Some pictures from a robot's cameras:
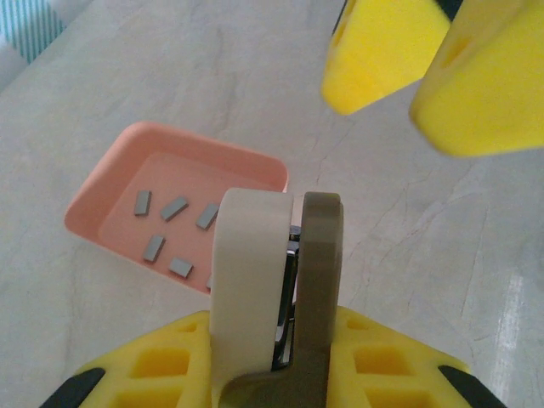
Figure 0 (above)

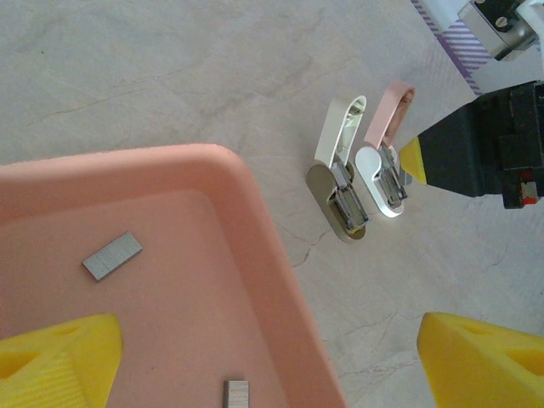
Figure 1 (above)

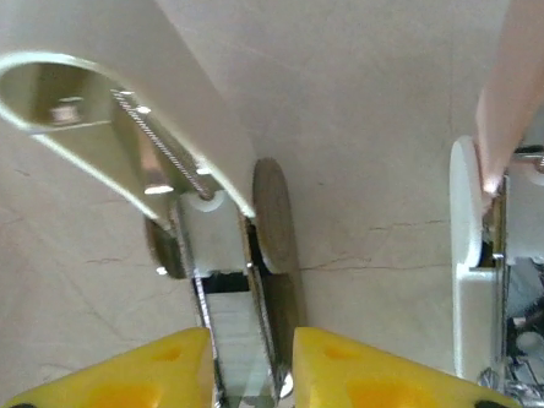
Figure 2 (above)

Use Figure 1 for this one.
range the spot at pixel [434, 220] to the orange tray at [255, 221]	225 mm.
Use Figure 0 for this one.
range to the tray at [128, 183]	354 mm.
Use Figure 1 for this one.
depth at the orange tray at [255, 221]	183 mm.
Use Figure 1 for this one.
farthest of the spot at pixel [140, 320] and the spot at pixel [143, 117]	The spot at pixel [143, 117].
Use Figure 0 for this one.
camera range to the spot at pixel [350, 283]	279 mm.
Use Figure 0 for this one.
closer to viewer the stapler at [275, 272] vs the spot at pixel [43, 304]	The stapler at [275, 272].
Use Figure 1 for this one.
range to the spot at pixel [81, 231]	171 mm.
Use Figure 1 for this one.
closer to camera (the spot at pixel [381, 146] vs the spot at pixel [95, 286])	The spot at pixel [95, 286].
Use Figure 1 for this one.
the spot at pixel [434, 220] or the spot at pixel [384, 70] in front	The spot at pixel [434, 220].
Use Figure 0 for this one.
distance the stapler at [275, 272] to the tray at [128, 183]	325 mm.
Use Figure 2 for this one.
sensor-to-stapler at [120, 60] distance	54 mm.
